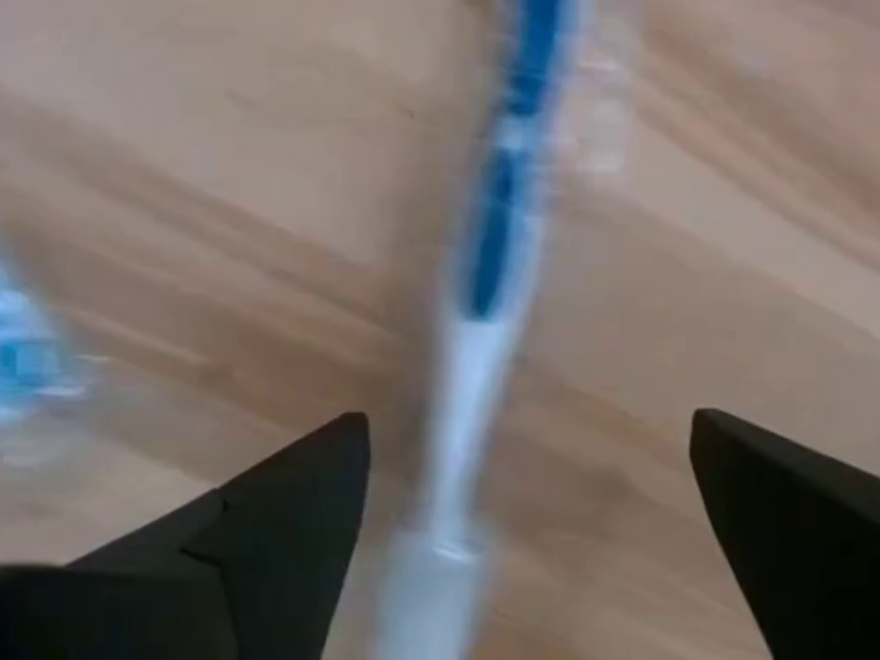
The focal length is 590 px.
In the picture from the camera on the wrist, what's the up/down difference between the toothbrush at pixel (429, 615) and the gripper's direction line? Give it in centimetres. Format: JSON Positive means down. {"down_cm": 4.5}
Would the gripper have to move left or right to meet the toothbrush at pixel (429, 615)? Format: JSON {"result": "left"}
